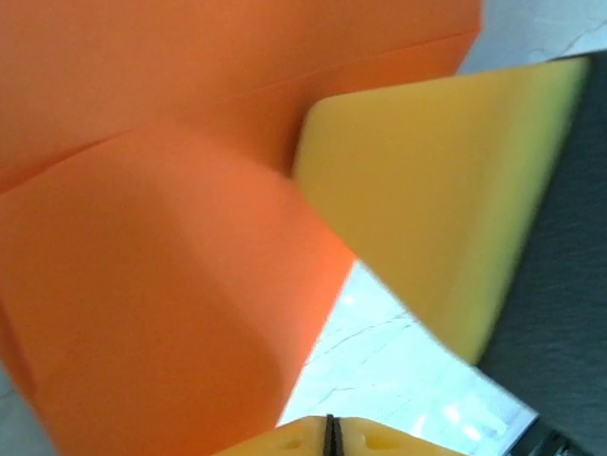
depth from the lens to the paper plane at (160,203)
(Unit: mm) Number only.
68
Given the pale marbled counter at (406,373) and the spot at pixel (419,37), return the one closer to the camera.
spot at pixel (419,37)
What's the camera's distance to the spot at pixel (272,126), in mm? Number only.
76
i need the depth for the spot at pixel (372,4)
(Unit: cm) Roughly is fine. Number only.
8
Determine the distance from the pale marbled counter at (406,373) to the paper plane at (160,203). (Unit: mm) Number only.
104
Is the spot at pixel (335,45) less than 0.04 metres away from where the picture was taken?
no
